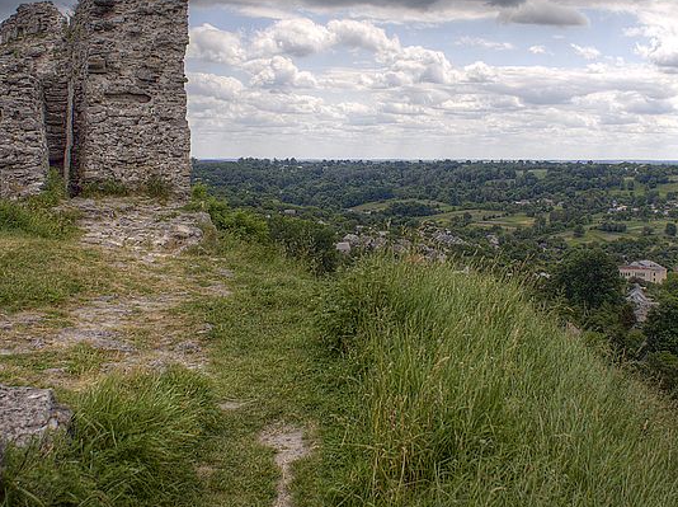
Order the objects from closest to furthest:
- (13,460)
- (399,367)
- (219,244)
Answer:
(13,460) < (399,367) < (219,244)

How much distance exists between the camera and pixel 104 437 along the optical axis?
3828 mm

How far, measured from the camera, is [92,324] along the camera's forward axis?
6.50 metres

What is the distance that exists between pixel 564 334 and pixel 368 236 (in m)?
2.96

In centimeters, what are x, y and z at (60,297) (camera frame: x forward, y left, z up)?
(708, 290, -46)

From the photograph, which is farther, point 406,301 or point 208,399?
point 406,301

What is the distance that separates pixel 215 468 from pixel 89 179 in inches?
386

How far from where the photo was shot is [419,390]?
4.03 meters

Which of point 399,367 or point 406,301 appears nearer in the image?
point 399,367

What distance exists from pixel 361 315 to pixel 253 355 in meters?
1.08

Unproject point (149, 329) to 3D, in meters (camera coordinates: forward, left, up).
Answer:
(6.56, 1.85, -0.75)

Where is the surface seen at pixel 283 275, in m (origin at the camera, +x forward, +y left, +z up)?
(9.46, 0.78, -0.31)

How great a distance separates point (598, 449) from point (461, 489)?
3.50 ft

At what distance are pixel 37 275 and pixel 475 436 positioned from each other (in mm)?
5769

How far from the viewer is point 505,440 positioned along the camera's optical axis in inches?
147

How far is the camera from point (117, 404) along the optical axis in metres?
4.04

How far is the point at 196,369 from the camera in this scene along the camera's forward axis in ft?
18.6

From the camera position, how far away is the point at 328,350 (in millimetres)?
5991

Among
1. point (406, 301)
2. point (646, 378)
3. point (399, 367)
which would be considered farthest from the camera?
point (646, 378)

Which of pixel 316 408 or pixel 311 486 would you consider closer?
pixel 311 486

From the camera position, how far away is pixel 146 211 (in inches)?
471

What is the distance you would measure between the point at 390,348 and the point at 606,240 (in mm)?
73737

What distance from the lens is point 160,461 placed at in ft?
12.7
